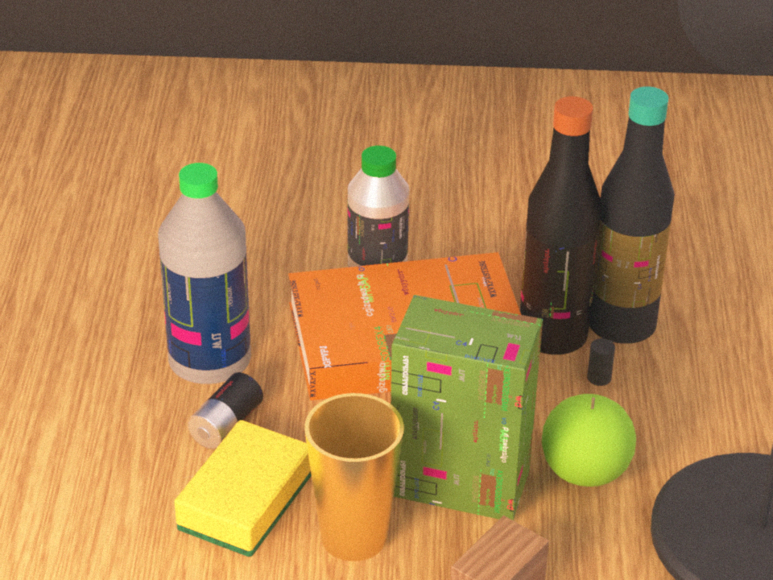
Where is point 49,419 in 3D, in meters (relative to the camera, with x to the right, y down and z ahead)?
(-0.273, 0.105, 1.495)

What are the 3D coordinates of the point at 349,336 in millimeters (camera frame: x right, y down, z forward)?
(-31, 38, 1528)

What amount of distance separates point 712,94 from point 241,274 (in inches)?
24.74

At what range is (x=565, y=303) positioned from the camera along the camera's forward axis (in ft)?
5.015

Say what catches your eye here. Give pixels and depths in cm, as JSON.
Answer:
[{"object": "bottle", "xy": [204, 281], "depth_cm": 146.1}]

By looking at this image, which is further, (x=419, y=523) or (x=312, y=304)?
(x=312, y=304)

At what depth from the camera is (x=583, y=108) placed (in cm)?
144.0

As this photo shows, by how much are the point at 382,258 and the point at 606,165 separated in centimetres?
28.5

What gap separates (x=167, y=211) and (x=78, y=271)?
11.5cm

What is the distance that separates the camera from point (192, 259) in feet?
4.750

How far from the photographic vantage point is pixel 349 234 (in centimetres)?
162.4

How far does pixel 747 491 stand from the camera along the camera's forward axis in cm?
141.6

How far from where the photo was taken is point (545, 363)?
155.5cm

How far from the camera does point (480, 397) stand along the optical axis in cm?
134.1

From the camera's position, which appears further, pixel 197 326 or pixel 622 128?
pixel 622 128

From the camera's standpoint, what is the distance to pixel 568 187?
1467 millimetres

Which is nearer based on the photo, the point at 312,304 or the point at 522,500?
the point at 522,500

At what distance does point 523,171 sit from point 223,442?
1.598ft
